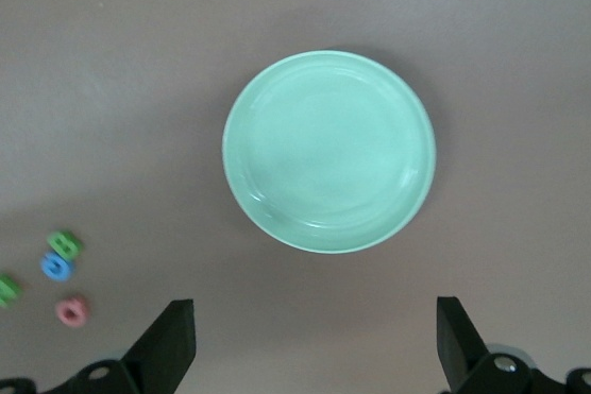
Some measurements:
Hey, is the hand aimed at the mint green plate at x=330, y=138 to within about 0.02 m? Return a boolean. false
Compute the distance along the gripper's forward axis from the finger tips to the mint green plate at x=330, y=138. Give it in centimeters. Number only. 24.8
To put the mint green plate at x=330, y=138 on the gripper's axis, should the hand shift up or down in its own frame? up
